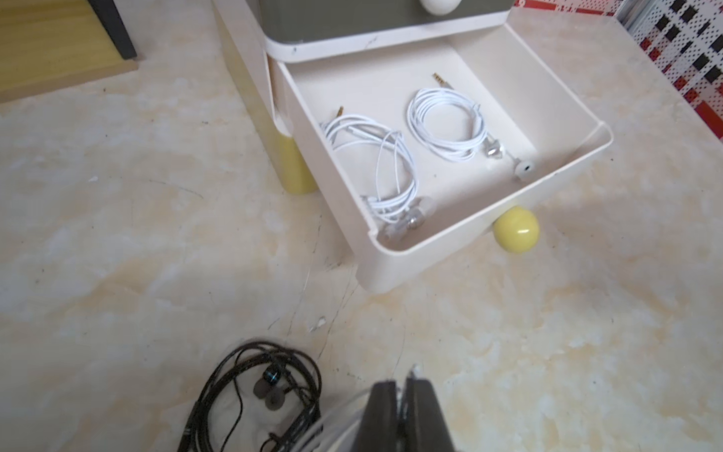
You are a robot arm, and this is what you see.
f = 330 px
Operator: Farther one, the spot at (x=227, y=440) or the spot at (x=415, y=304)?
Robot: spot at (x=415, y=304)
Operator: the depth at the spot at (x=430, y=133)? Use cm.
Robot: 26.2
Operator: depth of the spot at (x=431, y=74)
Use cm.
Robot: 30.0
